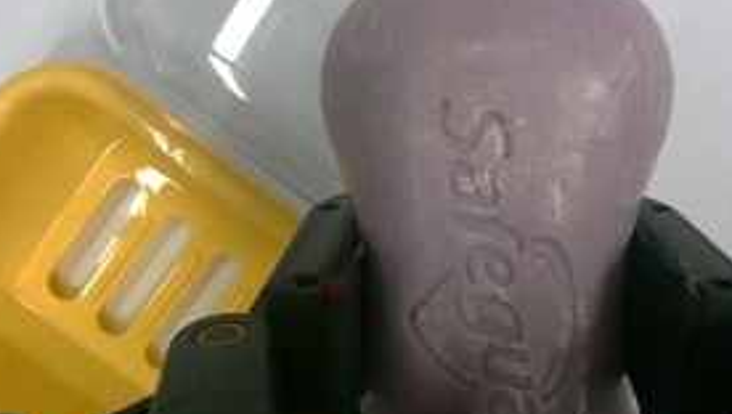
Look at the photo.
measured depth of the point at 247,25 = 175 mm
the soap at 497,234 vs the yellow dish at 19,287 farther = the yellow dish
the point at 343,256 camera range = 80 mm
the point at 258,38 distance from viewpoint = 175 mm
depth to the point at 444,157 = 71 mm
